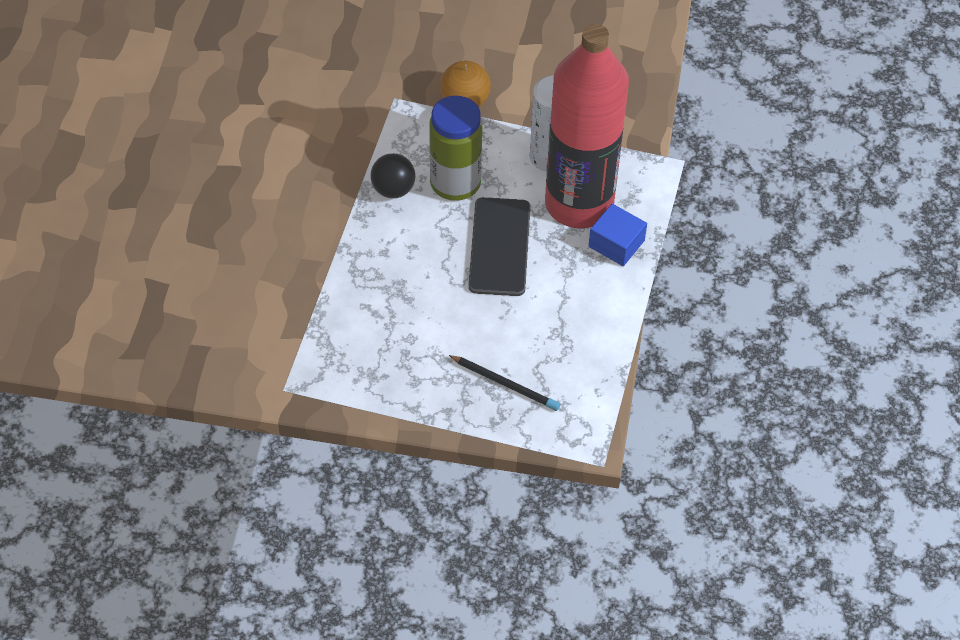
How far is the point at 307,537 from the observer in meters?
2.868

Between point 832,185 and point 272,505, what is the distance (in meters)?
1.101

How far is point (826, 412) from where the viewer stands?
300.3cm

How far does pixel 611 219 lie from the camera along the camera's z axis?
236.7cm

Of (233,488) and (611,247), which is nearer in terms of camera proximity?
(611,247)

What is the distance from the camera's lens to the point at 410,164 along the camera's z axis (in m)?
2.403

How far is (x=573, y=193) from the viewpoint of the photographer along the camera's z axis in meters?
2.351

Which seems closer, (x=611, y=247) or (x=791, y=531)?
(x=611, y=247)

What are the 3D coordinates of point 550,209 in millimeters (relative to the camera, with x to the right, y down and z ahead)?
(88, -139, 2411)

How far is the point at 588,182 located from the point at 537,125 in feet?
0.369

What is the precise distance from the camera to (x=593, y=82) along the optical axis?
2.199 meters

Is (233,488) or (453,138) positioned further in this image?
(233,488)

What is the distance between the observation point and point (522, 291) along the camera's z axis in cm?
234.4

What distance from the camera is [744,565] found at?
2853mm

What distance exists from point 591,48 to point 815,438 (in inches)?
40.17

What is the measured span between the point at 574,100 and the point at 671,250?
3.244 ft

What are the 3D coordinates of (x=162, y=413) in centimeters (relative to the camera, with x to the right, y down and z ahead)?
(-37.5, 11.1, 227.1)

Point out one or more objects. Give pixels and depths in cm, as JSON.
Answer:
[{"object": "ball", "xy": [392, 175], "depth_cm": 238.5}, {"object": "bottle", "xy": [585, 131], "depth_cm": 225.0}]
